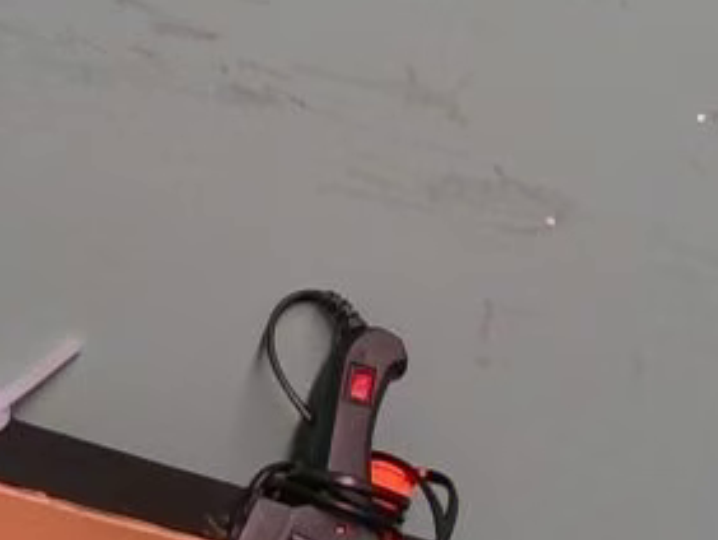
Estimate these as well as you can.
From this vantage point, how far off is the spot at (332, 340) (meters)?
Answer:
approximately 0.391 meters
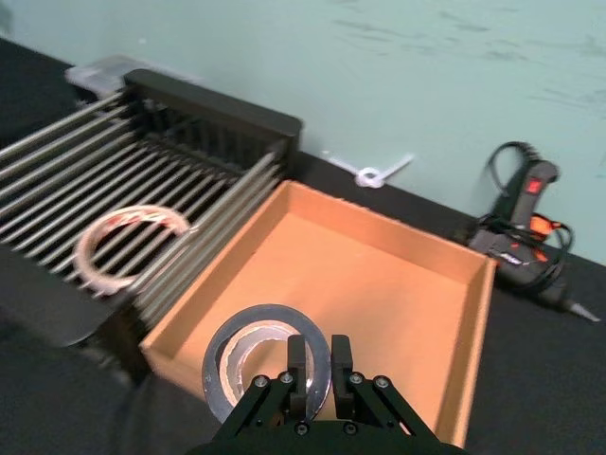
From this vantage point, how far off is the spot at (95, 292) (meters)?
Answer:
approximately 0.294 meters
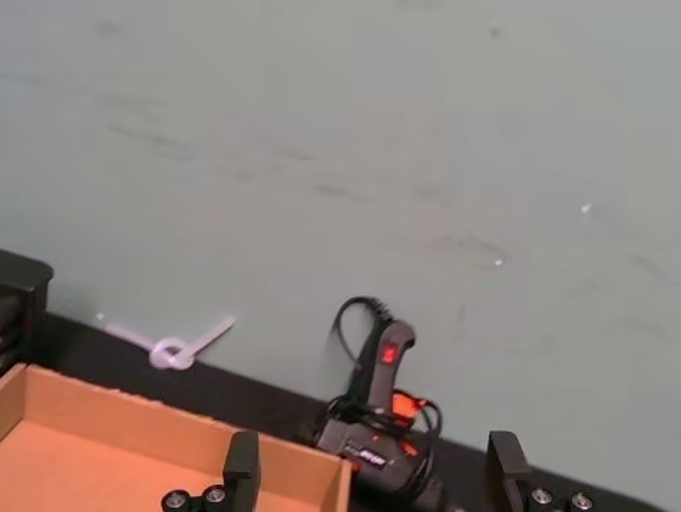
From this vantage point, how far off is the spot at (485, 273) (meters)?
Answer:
approximately 0.373 meters
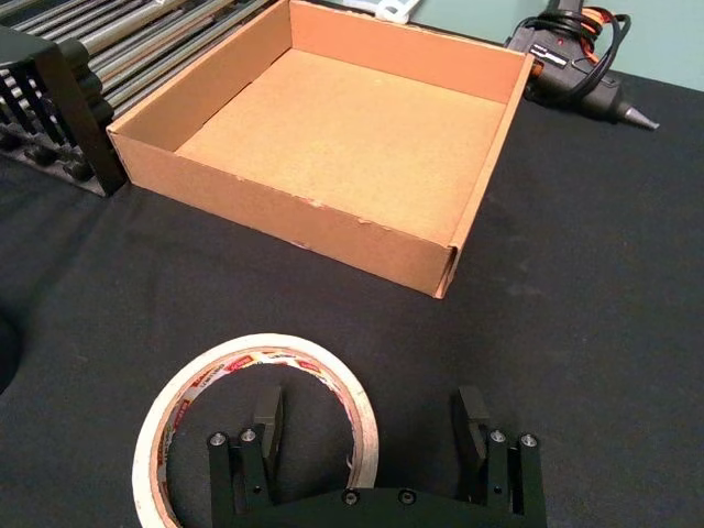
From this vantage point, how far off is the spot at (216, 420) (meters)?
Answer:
approximately 0.180 meters
